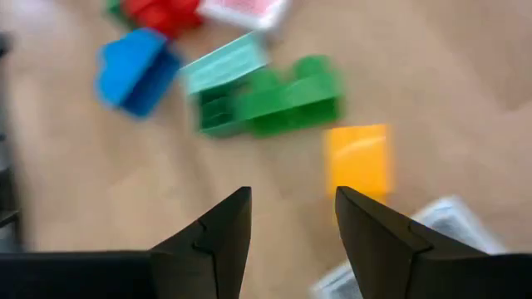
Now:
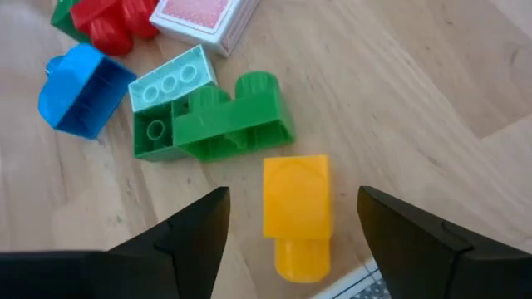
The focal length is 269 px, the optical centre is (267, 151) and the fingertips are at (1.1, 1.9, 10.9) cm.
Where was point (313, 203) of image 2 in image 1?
[373, 167]
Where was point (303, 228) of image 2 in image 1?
[368, 185]
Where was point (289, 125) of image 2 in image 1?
[342, 101]
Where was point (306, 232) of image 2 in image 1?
[371, 188]
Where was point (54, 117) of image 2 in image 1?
[116, 97]
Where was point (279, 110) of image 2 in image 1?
[336, 88]
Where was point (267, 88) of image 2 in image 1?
[324, 69]
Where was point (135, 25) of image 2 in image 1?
[185, 13]
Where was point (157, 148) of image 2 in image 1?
[221, 123]
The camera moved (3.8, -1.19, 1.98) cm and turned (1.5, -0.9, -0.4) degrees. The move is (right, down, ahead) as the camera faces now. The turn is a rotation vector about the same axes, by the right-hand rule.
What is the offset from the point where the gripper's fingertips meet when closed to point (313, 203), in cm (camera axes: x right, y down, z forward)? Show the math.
Match in image 1: (373, 167)
Lens distortion: small
With the camera's turn undone = (373, 167) rotated by (-1.5, 0.9, 0.4) degrees = (378, 175)
Disparity in x = 378 - 313 = 65 px
Pixels from centre = 378 - 267 = 111 px
Depth = (focal length * move right - pixels from centre * move ahead) / disparity = (269 * 3.8 - 111 * 1.98) / 65 = (1022.2 - 219.78) / 65 = 802.42 / 65 = 12.3 cm
Right of the camera = (x - centre x) * depth / focal length = (313 - 267) * 12.3 / 269 = 2.1 cm
Down from the camera = (y - centre y) * depth / focal length = (203 - 151) * 12.3 / 269 = 2.4 cm
From the fingertips = (right, down, depth) - fingertips = (2.1, 2.4, 12.3) - (1.1, 1.9, 10.9) = (1.0, 0.5, 1.4) cm
If I closed now, would that point be between the fingertips? maybe
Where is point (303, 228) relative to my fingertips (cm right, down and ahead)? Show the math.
Match in image 1: (368, 185)
Lens distortion: small
With the camera's turn undone = (368, 185) rotated by (-1.5, 0.9, 0.4) degrees = (373, 193)
Disparity in x = 373 - 303 = 70 px
Pixels from centre = 373 - 267 = 106 px
Depth = (focal length * move right - pixels from centre * move ahead) / disparity = (269 * 3.8 - 106 * 1.98) / 70 = (1022.2 - 209.88) / 70 = 812.32 / 70 = 11.6 cm
Right of the camera = (x - centre x) * depth / focal length = (303 - 267) * 11.6 / 269 = 1.6 cm
Down from the camera = (y - centre y) * depth / focal length = (228 - 151) * 11.6 / 269 = 3.3 cm
From the fingertips = (right, down, depth) - fingertips = (1.6, 3.3, 11.6) - (1.1, 1.9, 10.9) = (0.5, 1.4, 0.7) cm
If I closed now, would that point be between the fingertips? maybe
